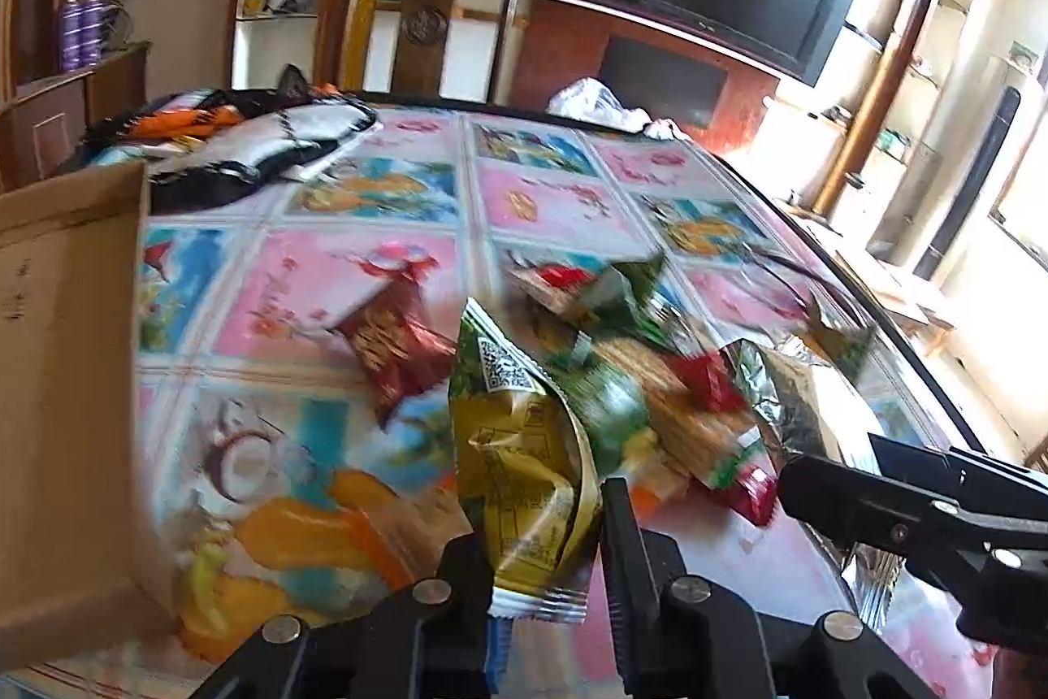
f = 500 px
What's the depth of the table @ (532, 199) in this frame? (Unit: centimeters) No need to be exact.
Around 40 centimeters
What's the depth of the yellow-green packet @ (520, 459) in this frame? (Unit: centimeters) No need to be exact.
Around 10 centimeters
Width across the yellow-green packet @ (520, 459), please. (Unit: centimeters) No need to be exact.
Around 3 centimeters
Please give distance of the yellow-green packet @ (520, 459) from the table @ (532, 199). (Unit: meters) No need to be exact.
Around 0.34 meters
